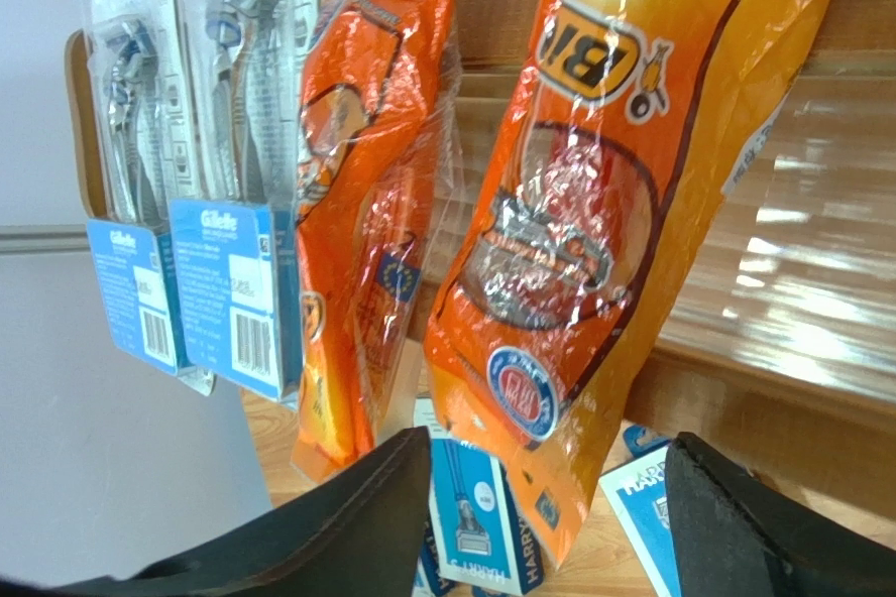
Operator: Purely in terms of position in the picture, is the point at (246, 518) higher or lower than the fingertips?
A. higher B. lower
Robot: B. lower
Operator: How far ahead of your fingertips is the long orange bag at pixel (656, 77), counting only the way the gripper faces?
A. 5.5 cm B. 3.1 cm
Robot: B. 3.1 cm
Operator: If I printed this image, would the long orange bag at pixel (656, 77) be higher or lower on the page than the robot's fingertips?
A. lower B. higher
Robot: B. higher
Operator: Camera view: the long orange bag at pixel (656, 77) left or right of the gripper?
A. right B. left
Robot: A. right
